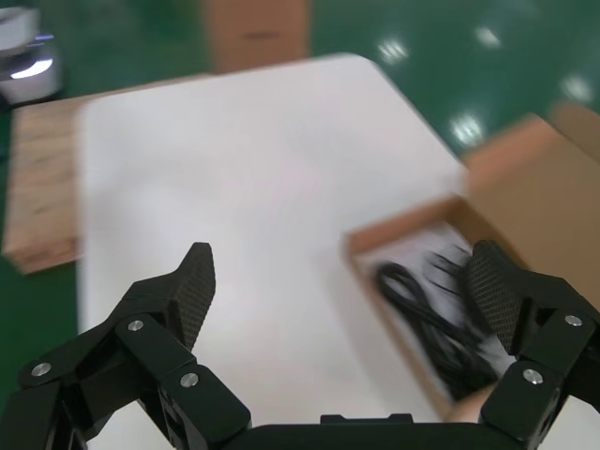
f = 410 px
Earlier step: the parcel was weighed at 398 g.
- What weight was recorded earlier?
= 398 g
- Tell me how far into the scene pixel (82, 381) sits, measured from the camera. Answer in cm. Number only.
= 9.0
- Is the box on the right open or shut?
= The box on the right is open.
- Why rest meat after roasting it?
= Resting lets the juices settle back through the meat so it stays moist when cut.
- Distance of pixel (154, 249) from camera < 40cm? Return a boolean.
= false
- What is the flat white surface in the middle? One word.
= Table
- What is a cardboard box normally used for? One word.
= Packaging
- From the camera's viewpoint, is the box at (408, 281) closer in than the wooden board at (41, 187)? Return a boolean.
= true
